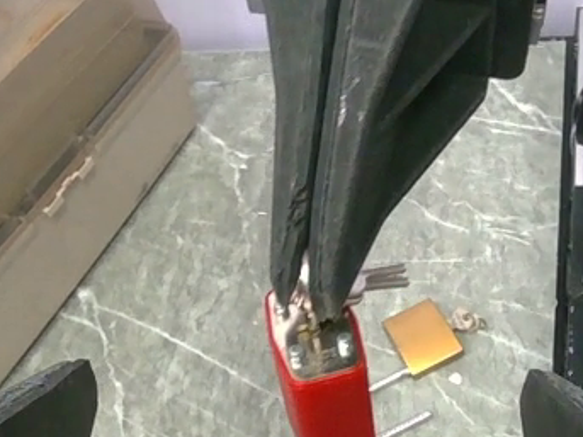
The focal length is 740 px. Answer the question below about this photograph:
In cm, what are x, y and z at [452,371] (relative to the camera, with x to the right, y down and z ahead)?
(12.7, 12.0, 56.1)

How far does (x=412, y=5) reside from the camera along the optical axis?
0.138 metres

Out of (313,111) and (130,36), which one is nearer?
(313,111)

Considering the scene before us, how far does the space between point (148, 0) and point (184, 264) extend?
256 millimetres

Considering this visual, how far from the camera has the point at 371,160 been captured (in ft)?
0.491

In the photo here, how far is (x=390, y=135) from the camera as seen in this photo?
6.25 inches

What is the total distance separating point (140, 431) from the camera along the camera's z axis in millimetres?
592

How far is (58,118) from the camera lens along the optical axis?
66.6cm

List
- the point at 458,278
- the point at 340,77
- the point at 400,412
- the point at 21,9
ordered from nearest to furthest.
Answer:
the point at 340,77 < the point at 400,412 < the point at 458,278 < the point at 21,9

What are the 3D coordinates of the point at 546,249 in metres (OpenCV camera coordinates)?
(0.219, 0.026, 0.618)

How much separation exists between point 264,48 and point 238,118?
17.0 centimetres

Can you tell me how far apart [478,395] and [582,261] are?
149 millimetres

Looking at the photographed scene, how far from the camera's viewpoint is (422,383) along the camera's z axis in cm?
56.1

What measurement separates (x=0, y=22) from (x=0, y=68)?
0.063 meters

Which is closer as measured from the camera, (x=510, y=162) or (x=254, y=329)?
(x=254, y=329)

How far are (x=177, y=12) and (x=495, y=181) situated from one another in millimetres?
485

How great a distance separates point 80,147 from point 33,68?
79 millimetres

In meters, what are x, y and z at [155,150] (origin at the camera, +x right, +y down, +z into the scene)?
(-0.137, -0.067, 0.770)

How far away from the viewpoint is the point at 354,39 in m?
0.141

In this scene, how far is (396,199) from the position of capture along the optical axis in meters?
0.171

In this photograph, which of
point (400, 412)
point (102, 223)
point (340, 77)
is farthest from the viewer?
point (102, 223)

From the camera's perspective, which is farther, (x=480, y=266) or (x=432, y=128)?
(x=480, y=266)

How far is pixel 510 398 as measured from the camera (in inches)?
21.04
